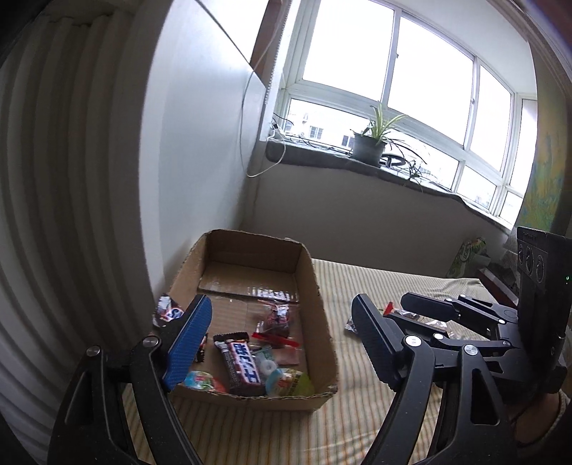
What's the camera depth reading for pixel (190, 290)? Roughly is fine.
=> 27 centimetres
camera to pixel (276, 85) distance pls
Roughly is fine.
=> 75 centimetres
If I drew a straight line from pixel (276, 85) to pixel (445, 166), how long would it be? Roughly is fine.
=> 154 centimetres
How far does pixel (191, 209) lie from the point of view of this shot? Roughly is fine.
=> 31 centimetres
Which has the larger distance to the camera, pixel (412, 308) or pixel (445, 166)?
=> pixel (445, 166)
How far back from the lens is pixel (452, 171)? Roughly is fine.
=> 141 centimetres
